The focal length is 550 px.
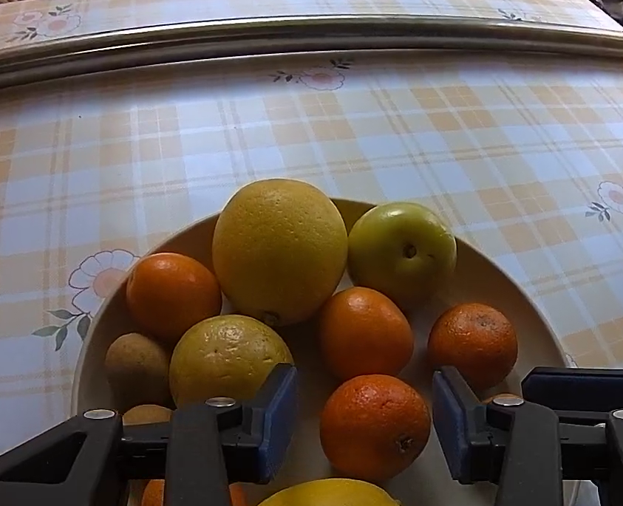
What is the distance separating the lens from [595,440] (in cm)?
9.0

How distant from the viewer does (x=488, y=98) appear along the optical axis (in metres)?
0.381

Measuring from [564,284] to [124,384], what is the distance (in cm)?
22.4

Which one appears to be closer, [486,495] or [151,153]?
[486,495]

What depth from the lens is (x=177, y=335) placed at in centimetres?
20.7

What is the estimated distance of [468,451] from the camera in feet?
0.329

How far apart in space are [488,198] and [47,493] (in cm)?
29.0

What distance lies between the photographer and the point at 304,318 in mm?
220

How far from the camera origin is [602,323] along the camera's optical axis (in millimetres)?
261

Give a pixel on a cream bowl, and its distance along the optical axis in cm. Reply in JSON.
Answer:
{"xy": [495, 276], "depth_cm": 24.2}

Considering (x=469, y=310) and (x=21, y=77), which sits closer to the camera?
(x=469, y=310)

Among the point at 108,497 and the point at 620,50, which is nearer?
the point at 108,497

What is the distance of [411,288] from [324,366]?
1.86 inches

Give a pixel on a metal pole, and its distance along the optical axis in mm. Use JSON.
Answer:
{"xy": [299, 36], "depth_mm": 369}

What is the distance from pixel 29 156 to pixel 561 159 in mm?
340

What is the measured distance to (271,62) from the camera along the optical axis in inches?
14.82

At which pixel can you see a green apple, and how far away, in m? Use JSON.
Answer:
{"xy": [403, 244], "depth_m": 0.222}

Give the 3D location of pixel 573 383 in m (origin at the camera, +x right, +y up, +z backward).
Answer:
(0.094, -0.048, -0.181)

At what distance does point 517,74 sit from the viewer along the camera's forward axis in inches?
16.06

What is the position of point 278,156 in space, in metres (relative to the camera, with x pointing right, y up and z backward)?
(-0.019, 0.055, -0.315)

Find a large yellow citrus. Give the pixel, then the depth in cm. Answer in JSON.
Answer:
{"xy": [277, 250], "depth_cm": 20.7}
